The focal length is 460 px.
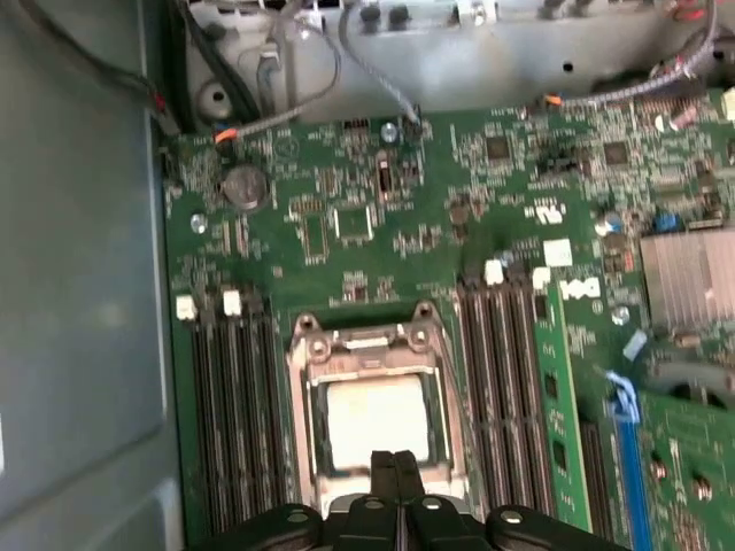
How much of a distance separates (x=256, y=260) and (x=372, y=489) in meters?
0.12

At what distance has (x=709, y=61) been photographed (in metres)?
0.23

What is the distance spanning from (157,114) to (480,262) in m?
0.16

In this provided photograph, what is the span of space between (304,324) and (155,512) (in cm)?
9.9

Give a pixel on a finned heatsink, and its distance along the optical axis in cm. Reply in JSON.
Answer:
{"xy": [687, 282], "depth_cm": 20.4}

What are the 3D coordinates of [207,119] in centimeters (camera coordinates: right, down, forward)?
(-8.4, -8.4, 23.6)

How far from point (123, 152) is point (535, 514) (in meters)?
0.20

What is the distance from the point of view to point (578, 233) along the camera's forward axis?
218mm

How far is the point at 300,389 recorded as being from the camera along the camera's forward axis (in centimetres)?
20.9

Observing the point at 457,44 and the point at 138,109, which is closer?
the point at 138,109

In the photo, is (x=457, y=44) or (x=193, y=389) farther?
(x=457, y=44)

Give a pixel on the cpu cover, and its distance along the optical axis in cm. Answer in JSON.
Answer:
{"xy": [364, 343], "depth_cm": 20.6}

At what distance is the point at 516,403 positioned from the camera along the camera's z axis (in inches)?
8.15

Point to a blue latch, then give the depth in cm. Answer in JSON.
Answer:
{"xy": [627, 401], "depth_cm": 19.9}

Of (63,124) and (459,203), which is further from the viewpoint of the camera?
(459,203)

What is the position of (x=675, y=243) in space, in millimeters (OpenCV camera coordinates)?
(141, -17, 206)

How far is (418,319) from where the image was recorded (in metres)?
0.21

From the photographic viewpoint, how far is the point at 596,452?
20.2cm

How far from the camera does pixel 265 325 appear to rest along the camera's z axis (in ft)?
0.69

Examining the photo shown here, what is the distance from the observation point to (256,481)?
0.20m
